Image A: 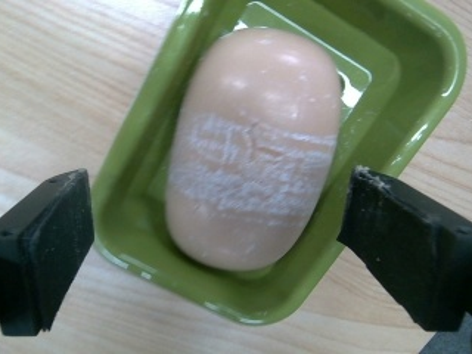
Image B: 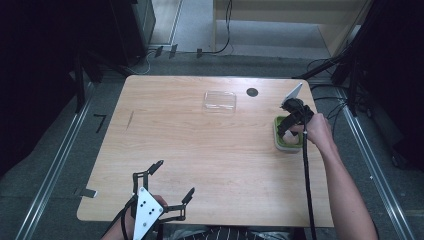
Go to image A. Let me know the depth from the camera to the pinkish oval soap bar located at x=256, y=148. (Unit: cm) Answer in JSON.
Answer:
{"value_cm": 10.7}
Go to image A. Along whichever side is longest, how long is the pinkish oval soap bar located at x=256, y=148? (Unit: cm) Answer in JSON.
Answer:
{"value_cm": 8.7}
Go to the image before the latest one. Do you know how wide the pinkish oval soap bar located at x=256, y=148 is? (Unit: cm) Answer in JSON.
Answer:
{"value_cm": 5.5}
